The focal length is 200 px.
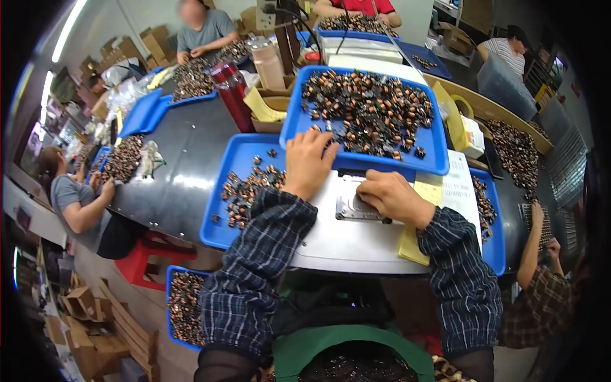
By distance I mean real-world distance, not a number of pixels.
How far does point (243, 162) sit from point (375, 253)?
1.364 feet

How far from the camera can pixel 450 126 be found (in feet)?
1.536

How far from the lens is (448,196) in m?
0.294

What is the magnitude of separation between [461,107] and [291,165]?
0.677 m

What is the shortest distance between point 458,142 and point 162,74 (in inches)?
69.57

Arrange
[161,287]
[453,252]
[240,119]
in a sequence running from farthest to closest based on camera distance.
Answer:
[161,287]
[240,119]
[453,252]

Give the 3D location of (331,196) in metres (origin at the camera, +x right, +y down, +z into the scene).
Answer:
(0.049, 0.000, 0.327)

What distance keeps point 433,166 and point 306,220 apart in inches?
10.45

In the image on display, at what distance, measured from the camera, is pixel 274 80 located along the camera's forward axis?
1.660 feet

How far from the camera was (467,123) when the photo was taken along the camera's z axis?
40.5 cm

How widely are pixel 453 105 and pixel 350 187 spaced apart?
509mm

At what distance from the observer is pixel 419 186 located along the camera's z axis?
309 mm

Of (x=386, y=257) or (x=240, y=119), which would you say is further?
(x=240, y=119)

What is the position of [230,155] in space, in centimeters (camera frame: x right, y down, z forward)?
(-20.9, -12.2, 53.6)

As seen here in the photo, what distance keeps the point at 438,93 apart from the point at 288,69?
53.7 centimetres

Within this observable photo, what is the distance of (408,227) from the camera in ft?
0.923

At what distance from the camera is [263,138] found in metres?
0.543

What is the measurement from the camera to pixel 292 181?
11.48 inches

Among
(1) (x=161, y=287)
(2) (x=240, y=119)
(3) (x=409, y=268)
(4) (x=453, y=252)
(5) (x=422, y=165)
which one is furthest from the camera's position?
(1) (x=161, y=287)

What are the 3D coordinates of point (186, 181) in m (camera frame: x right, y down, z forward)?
(-0.371, -0.048, 0.548)

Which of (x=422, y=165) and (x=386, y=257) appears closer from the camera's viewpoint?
(x=386, y=257)

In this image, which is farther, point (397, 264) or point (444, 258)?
point (397, 264)

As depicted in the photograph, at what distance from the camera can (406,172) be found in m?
0.317
